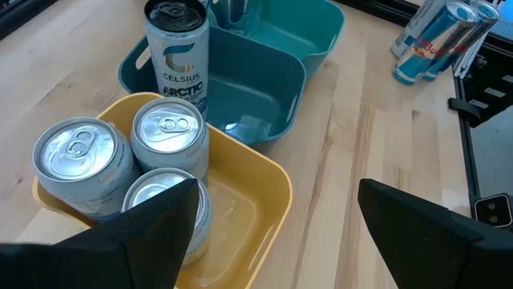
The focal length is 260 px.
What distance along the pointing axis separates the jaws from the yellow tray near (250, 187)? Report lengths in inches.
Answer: 6.9 inches
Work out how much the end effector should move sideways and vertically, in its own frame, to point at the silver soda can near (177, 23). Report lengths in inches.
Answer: left by 3.2 inches / up by 3.1 inches
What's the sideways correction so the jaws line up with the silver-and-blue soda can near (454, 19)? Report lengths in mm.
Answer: right by 276 millimeters
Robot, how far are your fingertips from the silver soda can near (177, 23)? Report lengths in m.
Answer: 0.190 meters
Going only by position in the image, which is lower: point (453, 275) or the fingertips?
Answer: point (453, 275)
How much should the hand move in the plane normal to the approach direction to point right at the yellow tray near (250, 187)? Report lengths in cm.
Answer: left by 2.1 centimeters / down by 9.4 centimeters
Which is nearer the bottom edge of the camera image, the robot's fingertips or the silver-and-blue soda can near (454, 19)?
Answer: the robot's fingertips
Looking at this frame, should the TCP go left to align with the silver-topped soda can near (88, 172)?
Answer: yes
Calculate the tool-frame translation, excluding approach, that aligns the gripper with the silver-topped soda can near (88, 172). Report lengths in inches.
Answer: left by 5.2 inches / down by 0.9 inches
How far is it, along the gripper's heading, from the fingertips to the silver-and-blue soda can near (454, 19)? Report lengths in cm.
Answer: 32.2 centimeters
